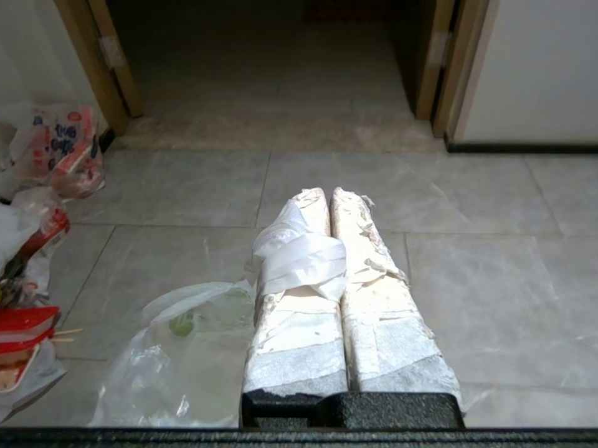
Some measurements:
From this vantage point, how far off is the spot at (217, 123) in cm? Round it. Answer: Approx. 152 cm
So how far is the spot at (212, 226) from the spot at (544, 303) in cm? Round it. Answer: Approx. 85 cm
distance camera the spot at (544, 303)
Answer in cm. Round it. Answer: Approx. 91 cm
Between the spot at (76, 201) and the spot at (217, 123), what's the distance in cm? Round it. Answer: Approx. 57 cm
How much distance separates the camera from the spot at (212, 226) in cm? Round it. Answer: Approx. 113 cm
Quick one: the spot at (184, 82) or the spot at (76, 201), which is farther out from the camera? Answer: The spot at (184, 82)
